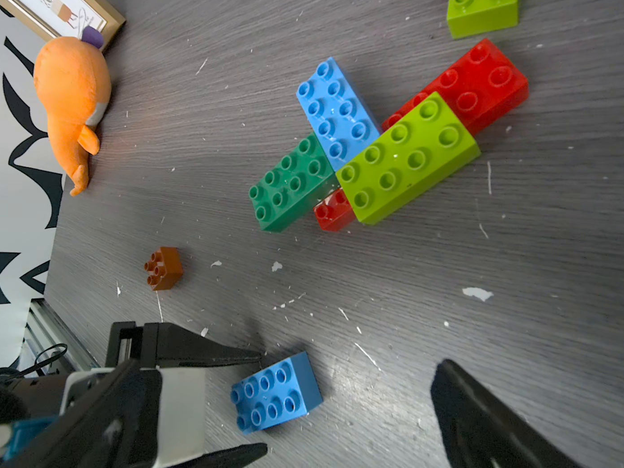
If this photo were printed as a transparency, would the orange square brick located at (163, 267) appear on the left or right when viewed face-up?
left

If the frame stays fixed, which way must the picture move to put the orange square brick located at (163, 267) in the centre, left or right?
right

After a quarter turn to the left, which edge would the lime brick located at (429, 146) be closer to, the top or bottom?
top

For the lime brick located at (429, 146) to be deleted by the crop, which half of the frame should be trimmed off, left or right?
right

